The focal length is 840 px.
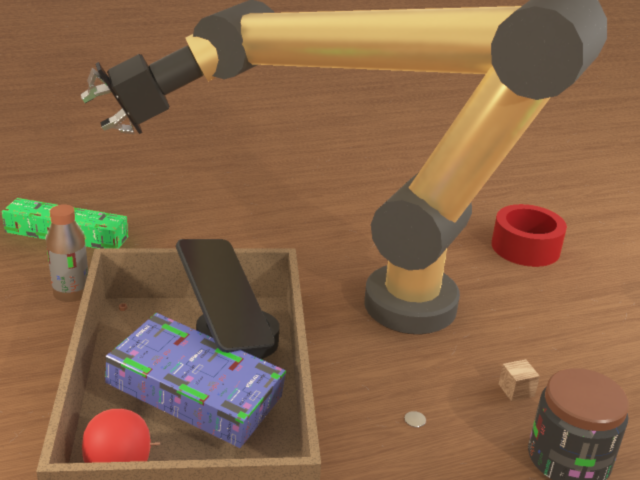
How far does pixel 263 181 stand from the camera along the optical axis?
4.690 feet

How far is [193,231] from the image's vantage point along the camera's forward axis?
4.193 feet

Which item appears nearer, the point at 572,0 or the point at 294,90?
the point at 572,0

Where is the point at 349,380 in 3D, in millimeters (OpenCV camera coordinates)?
(35, 168, 1006)

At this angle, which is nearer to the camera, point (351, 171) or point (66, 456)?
point (66, 456)

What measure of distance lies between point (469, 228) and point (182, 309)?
489mm

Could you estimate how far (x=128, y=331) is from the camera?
1058 millimetres

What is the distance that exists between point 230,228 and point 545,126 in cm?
75.2

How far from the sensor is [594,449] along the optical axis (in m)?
0.845

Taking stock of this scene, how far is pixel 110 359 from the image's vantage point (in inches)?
35.35

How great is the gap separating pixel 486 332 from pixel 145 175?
64.9 centimetres

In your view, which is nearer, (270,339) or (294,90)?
(270,339)

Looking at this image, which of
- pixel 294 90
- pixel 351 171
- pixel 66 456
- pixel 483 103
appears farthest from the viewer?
pixel 294 90

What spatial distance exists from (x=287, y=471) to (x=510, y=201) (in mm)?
772

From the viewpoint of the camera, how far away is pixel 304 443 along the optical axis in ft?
2.832

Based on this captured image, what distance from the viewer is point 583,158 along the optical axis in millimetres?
1580

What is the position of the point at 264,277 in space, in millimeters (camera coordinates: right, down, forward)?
(-74, 50, 1120)

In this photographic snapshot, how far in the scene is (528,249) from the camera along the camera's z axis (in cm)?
123.1

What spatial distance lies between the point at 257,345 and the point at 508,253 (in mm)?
472

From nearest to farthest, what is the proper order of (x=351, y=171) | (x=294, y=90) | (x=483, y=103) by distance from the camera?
(x=483, y=103), (x=351, y=171), (x=294, y=90)

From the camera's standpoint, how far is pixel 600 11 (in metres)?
0.892

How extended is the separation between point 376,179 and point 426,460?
25.73 inches

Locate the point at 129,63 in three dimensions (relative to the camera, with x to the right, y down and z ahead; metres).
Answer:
(-0.286, -0.265, 1.260)
